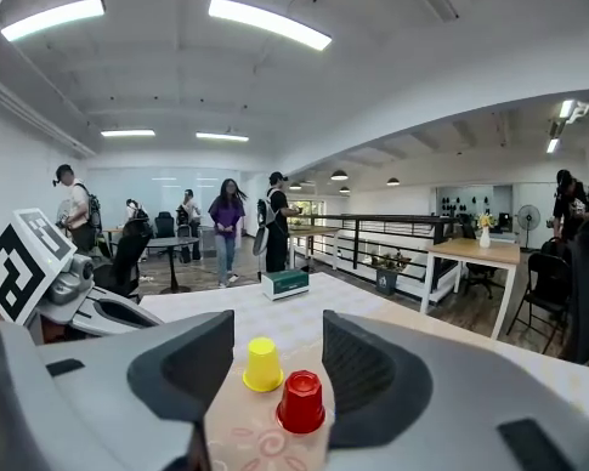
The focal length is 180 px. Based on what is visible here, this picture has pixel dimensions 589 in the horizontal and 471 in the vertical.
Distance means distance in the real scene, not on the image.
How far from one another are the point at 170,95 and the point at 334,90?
3.345 metres

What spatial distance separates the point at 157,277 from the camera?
8.340ft

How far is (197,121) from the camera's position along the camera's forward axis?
12.142ft

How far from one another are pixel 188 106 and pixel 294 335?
4.853 meters

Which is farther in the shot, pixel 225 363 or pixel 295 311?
pixel 295 311

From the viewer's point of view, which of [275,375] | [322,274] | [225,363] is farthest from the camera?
[322,274]

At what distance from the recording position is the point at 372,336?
76 millimetres

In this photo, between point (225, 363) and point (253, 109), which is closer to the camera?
point (225, 363)

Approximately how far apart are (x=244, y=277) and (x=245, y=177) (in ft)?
10.042

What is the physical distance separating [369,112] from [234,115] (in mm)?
3238

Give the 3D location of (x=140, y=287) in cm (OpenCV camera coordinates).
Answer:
(-219.0, 78.2, 208.9)

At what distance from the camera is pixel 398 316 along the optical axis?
1.648 ft

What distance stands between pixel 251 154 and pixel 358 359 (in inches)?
206.14

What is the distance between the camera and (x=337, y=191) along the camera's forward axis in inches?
226.84

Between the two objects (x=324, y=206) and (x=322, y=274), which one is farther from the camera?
(x=324, y=206)

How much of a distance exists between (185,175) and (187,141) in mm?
884

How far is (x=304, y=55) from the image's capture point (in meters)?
2.185

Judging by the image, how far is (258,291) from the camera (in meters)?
0.682

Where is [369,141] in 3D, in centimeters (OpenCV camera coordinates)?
(112.1, -135.3, 241.5)

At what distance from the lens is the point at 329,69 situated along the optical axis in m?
2.500

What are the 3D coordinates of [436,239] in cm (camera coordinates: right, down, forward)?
(166.3, 6.8, 189.7)

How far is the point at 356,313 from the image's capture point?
53.3 centimetres

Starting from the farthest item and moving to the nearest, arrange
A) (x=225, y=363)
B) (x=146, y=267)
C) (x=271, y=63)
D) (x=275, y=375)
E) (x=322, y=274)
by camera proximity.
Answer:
1. (x=146, y=267)
2. (x=271, y=63)
3. (x=322, y=274)
4. (x=275, y=375)
5. (x=225, y=363)
